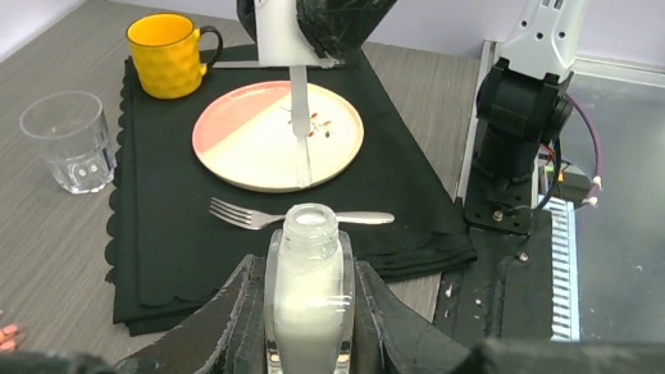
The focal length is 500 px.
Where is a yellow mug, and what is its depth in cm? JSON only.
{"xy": [168, 54], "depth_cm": 63.7}
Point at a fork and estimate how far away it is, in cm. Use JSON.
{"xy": [253, 219], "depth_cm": 53.0}
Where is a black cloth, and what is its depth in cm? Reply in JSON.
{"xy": [164, 242], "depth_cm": 50.7}
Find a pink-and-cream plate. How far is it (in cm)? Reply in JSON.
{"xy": [277, 133], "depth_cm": 62.6}
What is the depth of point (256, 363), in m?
0.109
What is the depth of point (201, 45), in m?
0.805
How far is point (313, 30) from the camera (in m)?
0.095
